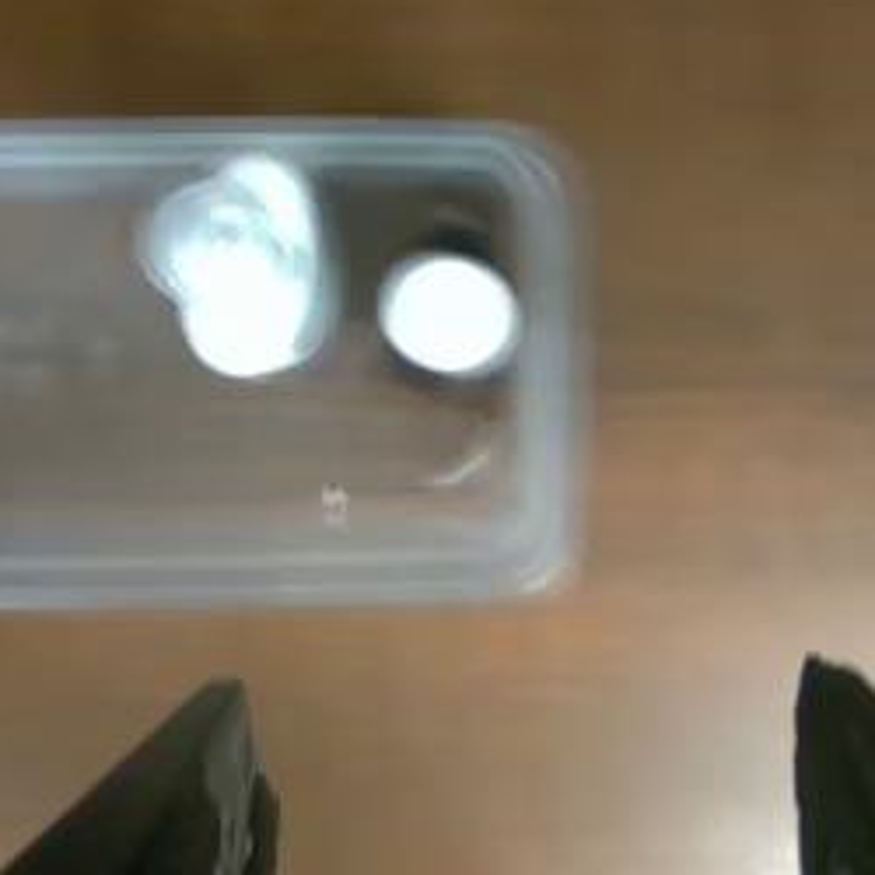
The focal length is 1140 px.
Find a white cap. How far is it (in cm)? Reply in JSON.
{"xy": [446, 295], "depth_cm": 29.8}
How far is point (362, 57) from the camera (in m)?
0.411
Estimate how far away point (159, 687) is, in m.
0.419
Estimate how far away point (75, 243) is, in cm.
41.1
